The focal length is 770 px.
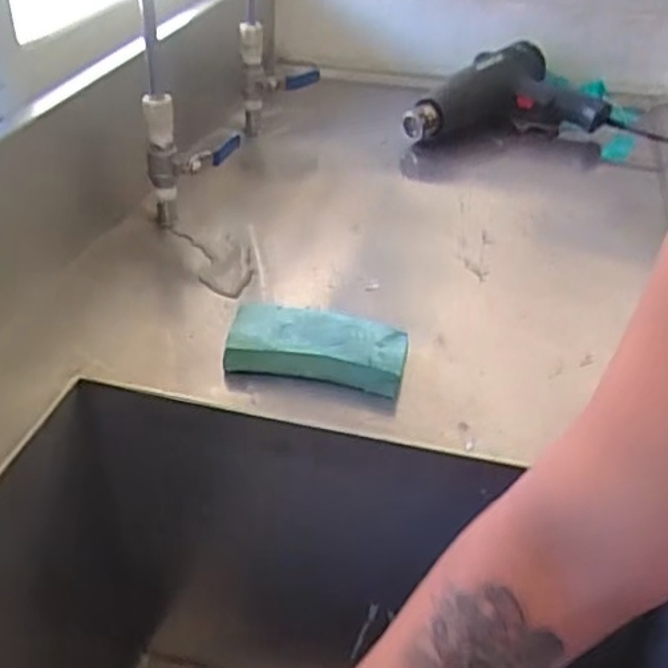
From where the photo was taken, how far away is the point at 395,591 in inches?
24.92

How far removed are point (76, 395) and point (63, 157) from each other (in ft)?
0.74

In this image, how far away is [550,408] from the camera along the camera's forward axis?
58.3cm

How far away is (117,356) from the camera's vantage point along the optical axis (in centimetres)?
61.0

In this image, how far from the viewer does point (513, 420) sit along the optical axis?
0.57 m

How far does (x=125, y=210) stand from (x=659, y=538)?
0.57 m

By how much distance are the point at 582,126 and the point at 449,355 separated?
452 mm

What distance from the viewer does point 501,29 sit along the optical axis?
0.94m

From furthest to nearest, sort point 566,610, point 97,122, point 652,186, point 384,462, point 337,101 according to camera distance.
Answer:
point 337,101 → point 652,186 → point 97,122 → point 384,462 → point 566,610

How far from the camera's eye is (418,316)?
0.66m

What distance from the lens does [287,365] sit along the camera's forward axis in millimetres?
588

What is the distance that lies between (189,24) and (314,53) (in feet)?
0.92

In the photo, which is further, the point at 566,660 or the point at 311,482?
the point at 311,482

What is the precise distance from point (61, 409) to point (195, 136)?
0.58m

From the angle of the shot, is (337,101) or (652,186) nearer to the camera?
(652,186)

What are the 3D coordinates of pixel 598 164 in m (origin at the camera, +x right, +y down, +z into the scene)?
(0.321, -0.206, 0.946)

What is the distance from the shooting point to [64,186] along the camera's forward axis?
69.0 cm

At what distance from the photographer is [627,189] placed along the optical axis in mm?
911

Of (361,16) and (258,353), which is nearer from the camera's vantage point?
(258,353)

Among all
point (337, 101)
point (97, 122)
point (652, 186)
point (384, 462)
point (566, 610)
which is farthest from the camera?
point (337, 101)

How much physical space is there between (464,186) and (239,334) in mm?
431

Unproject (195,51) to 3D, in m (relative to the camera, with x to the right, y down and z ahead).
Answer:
(-0.160, -0.327, 0.892)

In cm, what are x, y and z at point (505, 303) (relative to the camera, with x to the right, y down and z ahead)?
(15.0, -2.7, 68.0)
